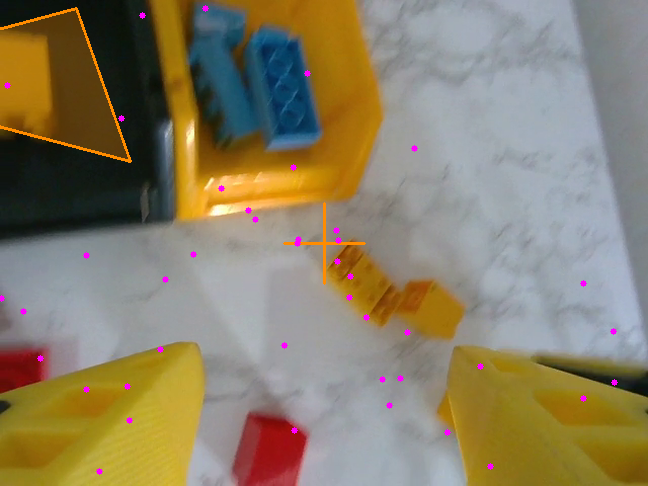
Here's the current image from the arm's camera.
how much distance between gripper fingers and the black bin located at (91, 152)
21.0 centimeters.
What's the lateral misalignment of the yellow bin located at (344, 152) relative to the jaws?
1.0 centimeters right.
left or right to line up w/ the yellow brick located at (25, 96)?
Left.
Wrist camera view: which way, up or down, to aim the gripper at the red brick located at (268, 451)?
Down.
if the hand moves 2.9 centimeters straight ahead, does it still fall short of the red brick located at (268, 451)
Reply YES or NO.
YES.
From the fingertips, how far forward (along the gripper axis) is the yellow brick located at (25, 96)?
13.3 centimeters.
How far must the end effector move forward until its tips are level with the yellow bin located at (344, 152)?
18.9 centimeters.
